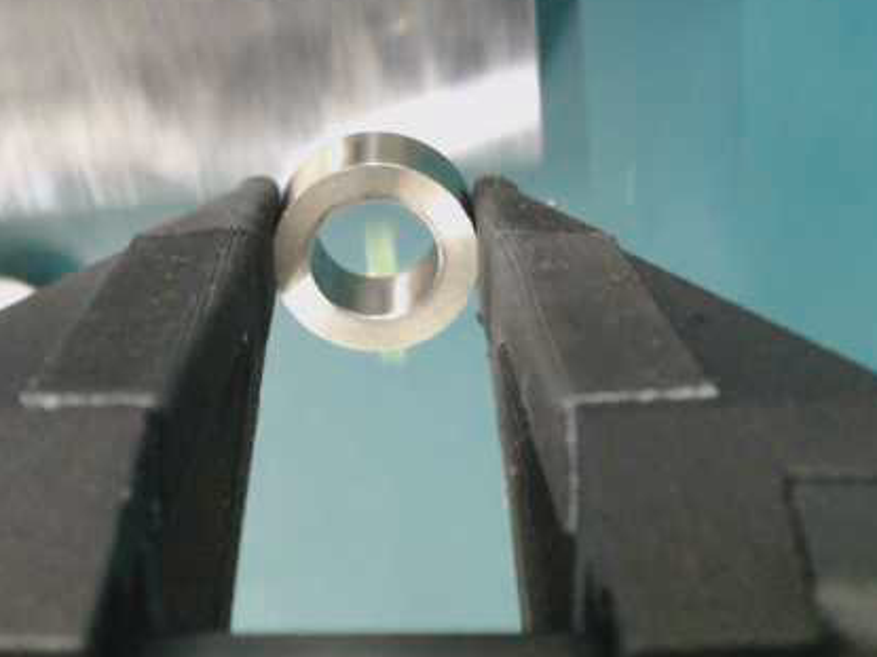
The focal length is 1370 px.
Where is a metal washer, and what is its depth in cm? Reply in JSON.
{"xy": [364, 313], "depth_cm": 16.3}
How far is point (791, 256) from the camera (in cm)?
26.3
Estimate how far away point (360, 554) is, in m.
0.291
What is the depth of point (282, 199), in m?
0.151
